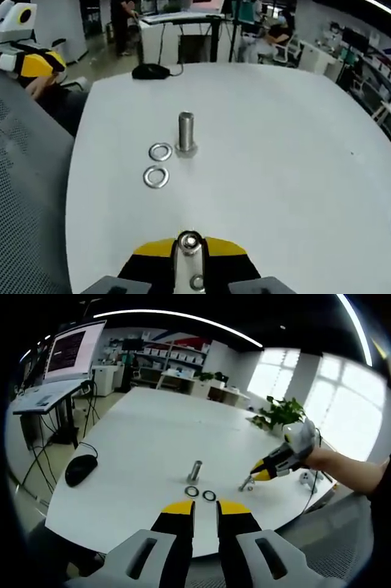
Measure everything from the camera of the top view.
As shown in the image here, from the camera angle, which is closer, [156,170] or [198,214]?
[198,214]

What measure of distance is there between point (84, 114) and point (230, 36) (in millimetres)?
1993

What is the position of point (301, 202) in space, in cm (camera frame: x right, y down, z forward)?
(15.9, 7.8, 20.6)

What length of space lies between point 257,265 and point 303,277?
0.244 ft

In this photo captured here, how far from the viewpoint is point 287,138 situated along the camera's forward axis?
11.81 inches

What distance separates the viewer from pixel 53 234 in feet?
0.493

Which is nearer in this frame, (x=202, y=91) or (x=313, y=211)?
(x=313, y=211)

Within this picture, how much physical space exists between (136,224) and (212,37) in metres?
0.838

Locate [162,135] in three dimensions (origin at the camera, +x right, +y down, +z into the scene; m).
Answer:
(-0.054, -0.020, 0.281)

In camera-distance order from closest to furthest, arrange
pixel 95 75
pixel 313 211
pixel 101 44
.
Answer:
pixel 313 211, pixel 95 75, pixel 101 44

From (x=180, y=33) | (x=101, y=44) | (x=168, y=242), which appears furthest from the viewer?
(x=101, y=44)

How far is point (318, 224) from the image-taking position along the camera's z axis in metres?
0.182

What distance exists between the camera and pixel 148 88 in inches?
15.74

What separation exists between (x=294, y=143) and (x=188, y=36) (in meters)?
1.970

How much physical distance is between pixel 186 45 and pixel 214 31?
1393 millimetres

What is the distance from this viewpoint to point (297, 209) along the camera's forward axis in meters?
0.198

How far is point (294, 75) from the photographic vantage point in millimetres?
601

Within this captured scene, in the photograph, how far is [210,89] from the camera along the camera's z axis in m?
0.404

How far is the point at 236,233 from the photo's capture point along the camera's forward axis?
17.7cm

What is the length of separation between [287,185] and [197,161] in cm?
14.4

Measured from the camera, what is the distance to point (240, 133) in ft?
0.971

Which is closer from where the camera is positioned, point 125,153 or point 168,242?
point 168,242

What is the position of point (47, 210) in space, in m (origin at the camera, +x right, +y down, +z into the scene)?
(-0.211, 0.086, 0.160)
